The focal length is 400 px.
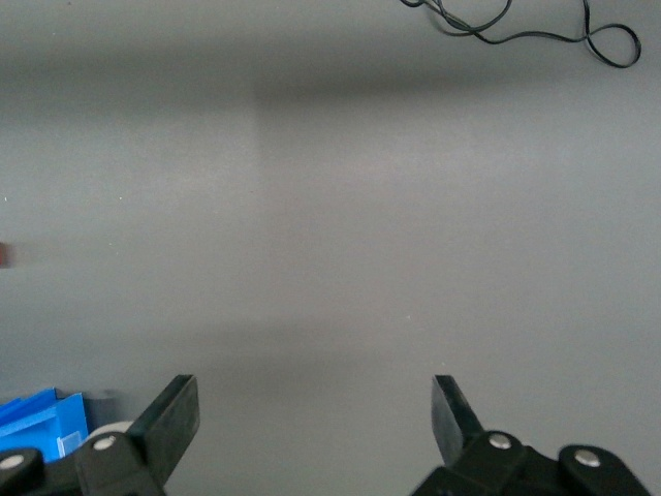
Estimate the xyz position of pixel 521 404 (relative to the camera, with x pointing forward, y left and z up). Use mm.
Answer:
(586, -277, -229)

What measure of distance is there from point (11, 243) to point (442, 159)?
653mm

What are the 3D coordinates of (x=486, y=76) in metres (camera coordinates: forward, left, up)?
(0.539, -0.209, 0.235)

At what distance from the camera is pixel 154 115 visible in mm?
568

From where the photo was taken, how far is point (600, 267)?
55.8 centimetres

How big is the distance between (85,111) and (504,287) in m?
0.66

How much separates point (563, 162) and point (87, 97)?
679 millimetres

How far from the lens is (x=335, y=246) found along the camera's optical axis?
22.65 inches

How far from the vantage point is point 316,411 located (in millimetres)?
604

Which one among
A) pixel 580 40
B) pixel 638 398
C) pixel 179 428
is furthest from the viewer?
pixel 638 398

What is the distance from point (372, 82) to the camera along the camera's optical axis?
0.55 m

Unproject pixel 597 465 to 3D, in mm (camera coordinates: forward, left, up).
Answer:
(92, -61, -50)

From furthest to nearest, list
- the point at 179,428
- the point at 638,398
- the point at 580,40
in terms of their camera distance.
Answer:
1. the point at 638,398
2. the point at 580,40
3. the point at 179,428

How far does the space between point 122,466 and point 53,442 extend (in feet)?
2.02

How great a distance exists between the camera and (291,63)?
21.68 inches

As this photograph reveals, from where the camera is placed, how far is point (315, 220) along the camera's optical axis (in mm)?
573

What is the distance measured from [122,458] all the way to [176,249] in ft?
1.72

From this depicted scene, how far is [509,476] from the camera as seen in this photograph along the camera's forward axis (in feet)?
0.30

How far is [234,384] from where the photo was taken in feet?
1.99

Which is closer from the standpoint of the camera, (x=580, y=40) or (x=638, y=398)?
(x=580, y=40)

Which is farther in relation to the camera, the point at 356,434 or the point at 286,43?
the point at 356,434

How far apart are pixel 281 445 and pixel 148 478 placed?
0.59 m

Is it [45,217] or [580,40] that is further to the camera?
[45,217]
